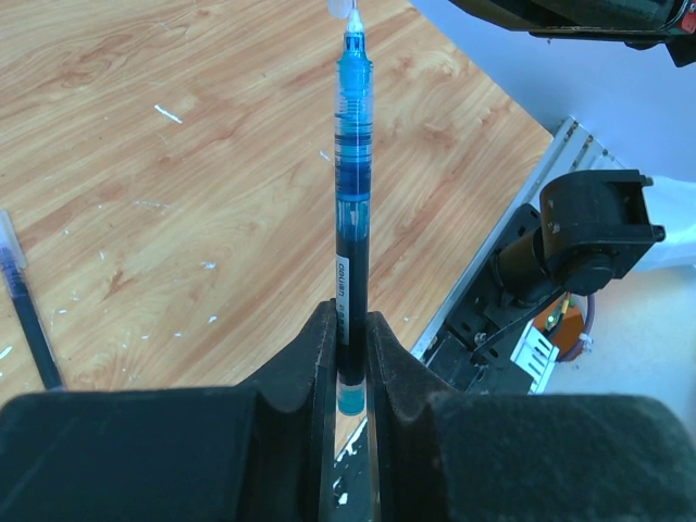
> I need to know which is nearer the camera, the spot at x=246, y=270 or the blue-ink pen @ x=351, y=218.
The nearer one is the blue-ink pen @ x=351, y=218.
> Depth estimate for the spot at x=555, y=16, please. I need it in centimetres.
The depth is 12.2cm.
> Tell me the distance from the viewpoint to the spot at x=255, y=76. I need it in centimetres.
41.7cm.
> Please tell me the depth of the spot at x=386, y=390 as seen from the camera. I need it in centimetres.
The spot at x=386, y=390 sits about 7.9cm away.
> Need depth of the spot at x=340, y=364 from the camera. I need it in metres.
Close to 0.128m.
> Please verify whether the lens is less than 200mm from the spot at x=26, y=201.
no
